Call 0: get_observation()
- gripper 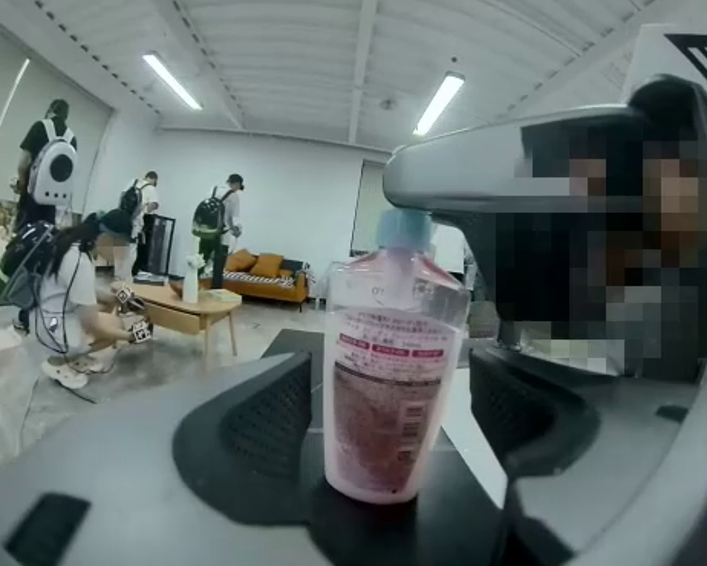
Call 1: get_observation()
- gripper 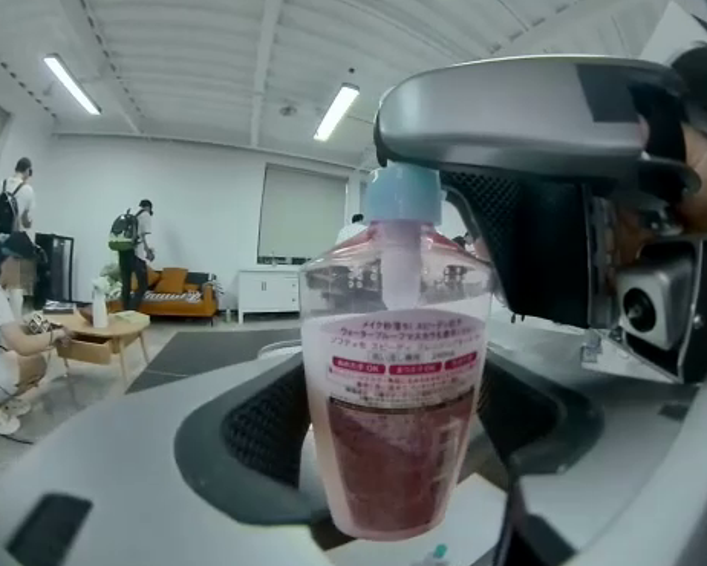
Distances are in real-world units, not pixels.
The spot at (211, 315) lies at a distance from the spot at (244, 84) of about 296 cm.
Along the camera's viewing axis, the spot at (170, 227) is 310 cm out.
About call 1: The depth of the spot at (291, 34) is 136 cm.
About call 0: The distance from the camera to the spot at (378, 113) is 271 cm.
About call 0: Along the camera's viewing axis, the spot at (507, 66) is 135 cm out.
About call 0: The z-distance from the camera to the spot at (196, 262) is 133 cm.
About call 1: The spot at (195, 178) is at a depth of 314 cm.
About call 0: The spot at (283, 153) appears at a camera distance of 351 cm.
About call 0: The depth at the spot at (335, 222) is 378 cm.
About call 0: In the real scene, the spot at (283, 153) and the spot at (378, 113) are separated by 174 cm, point to point.
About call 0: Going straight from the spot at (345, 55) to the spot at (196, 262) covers 237 cm.
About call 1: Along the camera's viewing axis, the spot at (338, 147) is 367 cm out.
